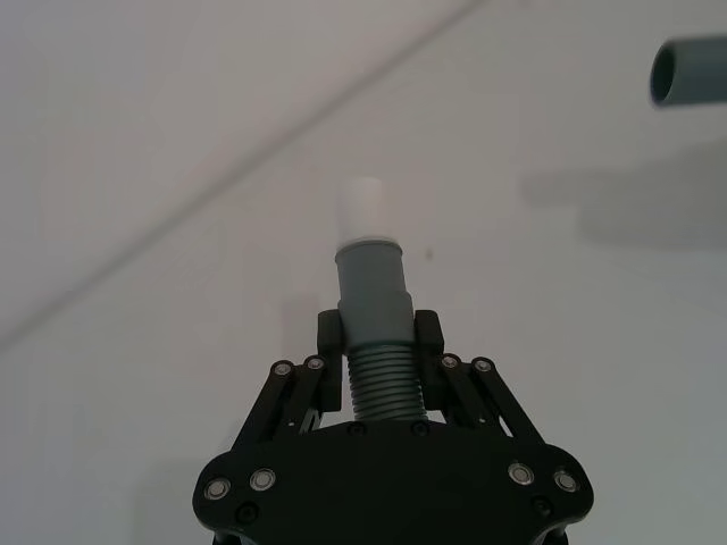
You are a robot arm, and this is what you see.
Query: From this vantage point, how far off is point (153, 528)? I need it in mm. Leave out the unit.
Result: 243
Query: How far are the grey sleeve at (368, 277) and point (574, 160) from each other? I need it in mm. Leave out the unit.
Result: 257
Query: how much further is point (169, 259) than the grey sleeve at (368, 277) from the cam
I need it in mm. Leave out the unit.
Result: 183
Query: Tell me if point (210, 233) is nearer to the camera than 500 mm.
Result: yes
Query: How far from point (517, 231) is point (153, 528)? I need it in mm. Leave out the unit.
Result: 292
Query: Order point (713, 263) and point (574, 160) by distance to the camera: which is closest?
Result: point (713, 263)
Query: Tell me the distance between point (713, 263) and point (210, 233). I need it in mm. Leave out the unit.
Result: 355
